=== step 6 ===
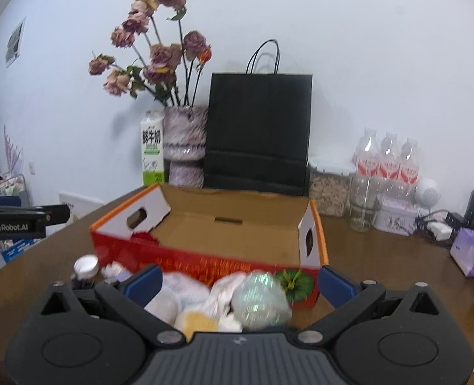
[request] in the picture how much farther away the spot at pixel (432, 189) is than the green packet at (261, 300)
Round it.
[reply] 10 inches.
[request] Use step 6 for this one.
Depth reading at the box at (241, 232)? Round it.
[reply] About 18 inches from the camera.
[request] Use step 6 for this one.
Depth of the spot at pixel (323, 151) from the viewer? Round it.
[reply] It's roughly 24 inches from the lens.
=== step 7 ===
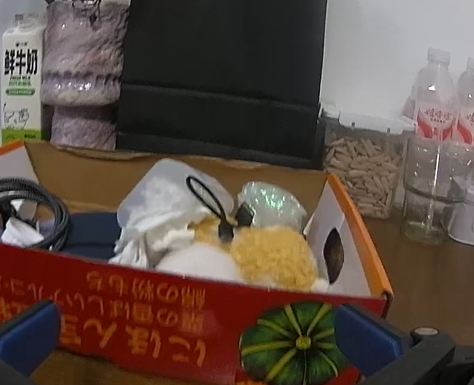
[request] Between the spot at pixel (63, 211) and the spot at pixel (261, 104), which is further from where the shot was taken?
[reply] The spot at pixel (261, 104), by depth.
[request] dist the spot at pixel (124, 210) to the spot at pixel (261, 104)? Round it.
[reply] Somewhere around 10 inches.
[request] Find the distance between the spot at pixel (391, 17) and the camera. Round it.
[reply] The depth is 21 inches.
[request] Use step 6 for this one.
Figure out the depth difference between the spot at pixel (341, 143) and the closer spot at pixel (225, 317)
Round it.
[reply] Just about 14 inches.
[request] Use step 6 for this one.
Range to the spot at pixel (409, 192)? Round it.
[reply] Looks like 20 inches.
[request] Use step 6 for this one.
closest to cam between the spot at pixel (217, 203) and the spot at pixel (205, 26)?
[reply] Going with the spot at pixel (217, 203).
